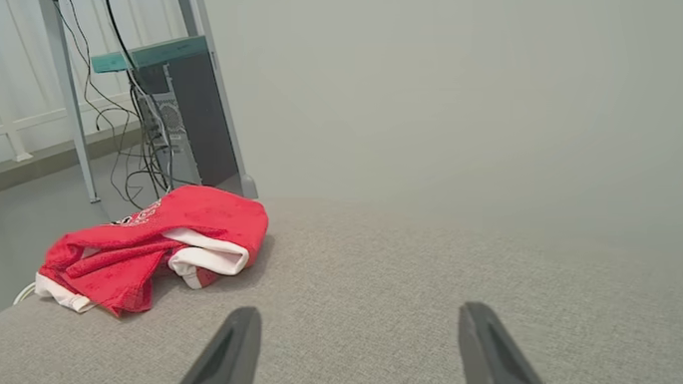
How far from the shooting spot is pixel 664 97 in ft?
1.92

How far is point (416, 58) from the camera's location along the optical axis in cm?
77.9

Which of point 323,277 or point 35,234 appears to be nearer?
point 323,277

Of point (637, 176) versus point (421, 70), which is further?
point (421, 70)

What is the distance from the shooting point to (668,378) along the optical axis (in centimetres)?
24.2

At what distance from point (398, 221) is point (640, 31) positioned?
37.2cm

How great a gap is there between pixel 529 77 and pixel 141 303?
56.1 cm

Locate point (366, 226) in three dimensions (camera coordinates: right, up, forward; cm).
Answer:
(2.5, -3.6, 49.2)

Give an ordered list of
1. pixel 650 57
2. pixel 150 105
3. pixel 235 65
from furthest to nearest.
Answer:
pixel 150 105
pixel 235 65
pixel 650 57

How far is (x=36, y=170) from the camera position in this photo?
2.08 metres

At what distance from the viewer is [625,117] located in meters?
0.62

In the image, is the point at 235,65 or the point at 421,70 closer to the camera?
the point at 421,70

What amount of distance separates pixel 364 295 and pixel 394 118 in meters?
0.53

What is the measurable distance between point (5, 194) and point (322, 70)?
1.77m

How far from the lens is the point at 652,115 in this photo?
59.8 centimetres

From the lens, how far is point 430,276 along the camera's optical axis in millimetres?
372

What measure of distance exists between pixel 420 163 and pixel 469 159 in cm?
9.1

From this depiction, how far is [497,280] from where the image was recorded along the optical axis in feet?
1.17

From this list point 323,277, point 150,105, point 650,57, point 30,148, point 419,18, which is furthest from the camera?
point 30,148

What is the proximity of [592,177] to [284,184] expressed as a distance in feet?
2.04

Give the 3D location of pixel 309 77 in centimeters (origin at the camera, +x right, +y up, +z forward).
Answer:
(-5.8, 20.7, 92.8)

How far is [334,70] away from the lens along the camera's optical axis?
0.89 m

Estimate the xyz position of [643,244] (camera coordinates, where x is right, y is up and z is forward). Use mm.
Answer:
(407, -71, 652)
